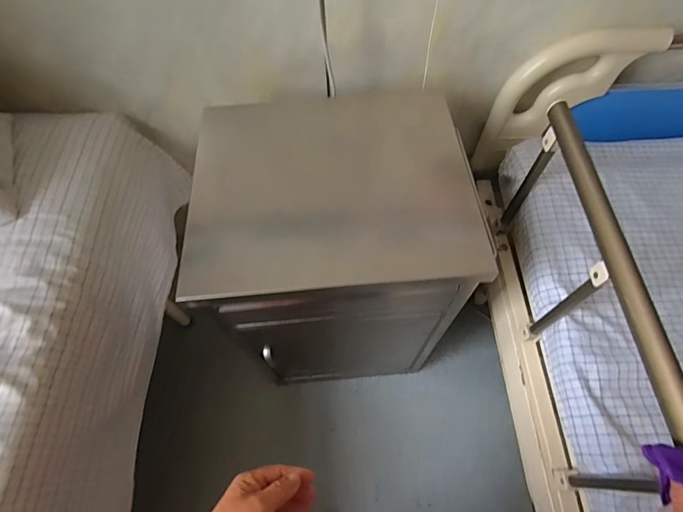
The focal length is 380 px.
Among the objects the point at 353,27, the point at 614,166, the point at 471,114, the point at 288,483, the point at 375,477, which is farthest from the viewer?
the point at 375,477

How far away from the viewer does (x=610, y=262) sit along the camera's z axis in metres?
0.514

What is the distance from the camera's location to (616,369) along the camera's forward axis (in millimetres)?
627

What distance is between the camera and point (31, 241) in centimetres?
66.6

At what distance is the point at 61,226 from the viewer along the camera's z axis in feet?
2.285

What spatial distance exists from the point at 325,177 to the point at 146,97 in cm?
43.6

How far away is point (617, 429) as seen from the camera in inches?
23.32

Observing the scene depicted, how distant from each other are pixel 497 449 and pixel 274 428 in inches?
25.42

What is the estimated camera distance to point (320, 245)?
1.006 m

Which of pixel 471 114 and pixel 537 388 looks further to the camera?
pixel 471 114

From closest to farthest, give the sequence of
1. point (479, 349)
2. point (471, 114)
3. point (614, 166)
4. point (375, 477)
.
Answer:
point (614, 166) → point (471, 114) → point (375, 477) → point (479, 349)

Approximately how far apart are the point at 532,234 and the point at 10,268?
942 millimetres

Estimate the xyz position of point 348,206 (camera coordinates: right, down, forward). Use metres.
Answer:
(0.018, -0.126, 0.973)

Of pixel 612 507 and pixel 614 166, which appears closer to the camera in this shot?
pixel 612 507

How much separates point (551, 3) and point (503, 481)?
1.152 metres

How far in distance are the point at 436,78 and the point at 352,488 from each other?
1.060 metres

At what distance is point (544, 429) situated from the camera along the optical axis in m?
0.716

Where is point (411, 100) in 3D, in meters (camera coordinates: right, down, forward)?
(0.150, -0.337, 0.823)

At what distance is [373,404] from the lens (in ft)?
3.788

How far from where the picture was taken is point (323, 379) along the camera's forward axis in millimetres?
1133

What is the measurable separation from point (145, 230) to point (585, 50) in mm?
991

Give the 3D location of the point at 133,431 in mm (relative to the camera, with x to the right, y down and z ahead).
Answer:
(-418, 352, 764)

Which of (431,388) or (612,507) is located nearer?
(612,507)
